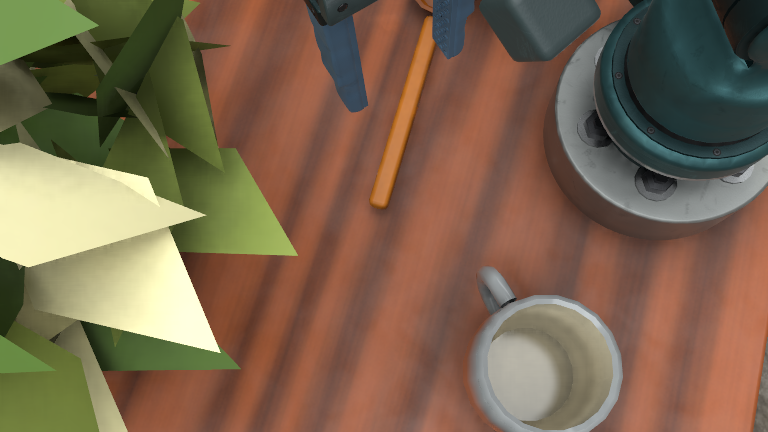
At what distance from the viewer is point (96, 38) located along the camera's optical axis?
259 mm

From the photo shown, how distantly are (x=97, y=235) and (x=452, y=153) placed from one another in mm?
342

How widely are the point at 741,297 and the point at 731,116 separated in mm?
167

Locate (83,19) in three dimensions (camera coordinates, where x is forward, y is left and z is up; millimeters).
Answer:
(174, 74, 48)

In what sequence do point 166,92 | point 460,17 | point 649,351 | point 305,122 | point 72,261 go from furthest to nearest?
1. point 305,122
2. point 649,351
3. point 460,17
4. point 166,92
5. point 72,261

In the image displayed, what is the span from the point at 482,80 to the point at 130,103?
1.067 ft

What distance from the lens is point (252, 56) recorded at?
1.743 ft

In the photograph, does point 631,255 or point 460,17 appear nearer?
point 460,17

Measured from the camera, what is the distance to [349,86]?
35.5 centimetres

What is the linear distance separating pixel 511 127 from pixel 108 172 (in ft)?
1.138

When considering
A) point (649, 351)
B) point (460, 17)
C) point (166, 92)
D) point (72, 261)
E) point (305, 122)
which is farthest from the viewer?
point (305, 122)

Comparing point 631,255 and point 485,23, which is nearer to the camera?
point 631,255

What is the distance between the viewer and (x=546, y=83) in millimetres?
514

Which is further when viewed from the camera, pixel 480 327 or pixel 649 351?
pixel 649 351

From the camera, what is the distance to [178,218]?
0.682ft

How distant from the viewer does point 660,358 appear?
459mm

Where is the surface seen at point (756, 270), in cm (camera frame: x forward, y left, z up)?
(47.1, -24.8, -3.6)

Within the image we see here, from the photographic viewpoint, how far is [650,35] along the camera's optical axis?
1.193ft

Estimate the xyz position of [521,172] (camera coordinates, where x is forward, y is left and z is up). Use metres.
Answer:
(0.497, -0.097, 0.031)

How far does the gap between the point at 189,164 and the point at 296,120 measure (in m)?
0.244

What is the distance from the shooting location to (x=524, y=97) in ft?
1.679

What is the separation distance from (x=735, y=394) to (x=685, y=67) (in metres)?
0.227

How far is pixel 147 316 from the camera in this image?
205mm
